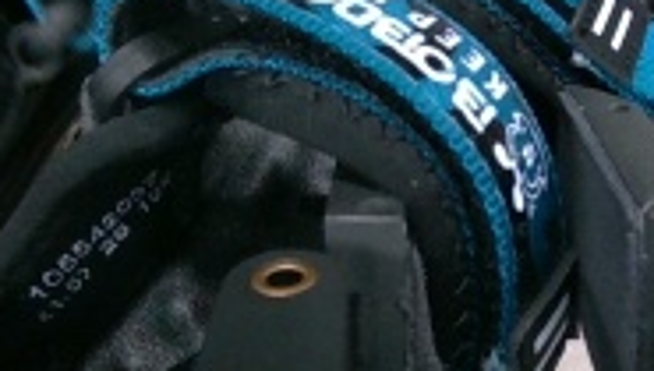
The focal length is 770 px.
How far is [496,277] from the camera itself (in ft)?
0.27

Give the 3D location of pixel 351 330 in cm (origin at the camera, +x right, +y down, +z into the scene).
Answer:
(0.2, 1.2, 6.5)

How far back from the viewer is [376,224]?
0.250 ft

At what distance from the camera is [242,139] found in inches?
3.75

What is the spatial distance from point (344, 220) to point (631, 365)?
0.03 metres

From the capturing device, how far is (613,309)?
0.08m

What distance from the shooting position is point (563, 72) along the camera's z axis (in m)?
0.10

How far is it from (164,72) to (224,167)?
0.01 metres

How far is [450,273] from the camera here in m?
0.08

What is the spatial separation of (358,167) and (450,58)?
1.6 cm

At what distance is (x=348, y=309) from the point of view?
6.7 centimetres

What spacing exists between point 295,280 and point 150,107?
0.100 ft

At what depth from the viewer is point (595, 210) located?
0.08m

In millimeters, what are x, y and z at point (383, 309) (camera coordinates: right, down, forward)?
(6, 12, 75)

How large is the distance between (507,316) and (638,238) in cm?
1.9

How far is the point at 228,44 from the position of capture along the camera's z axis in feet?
0.28

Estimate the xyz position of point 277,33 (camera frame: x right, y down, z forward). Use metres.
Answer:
(-0.005, -0.017, 0.085)
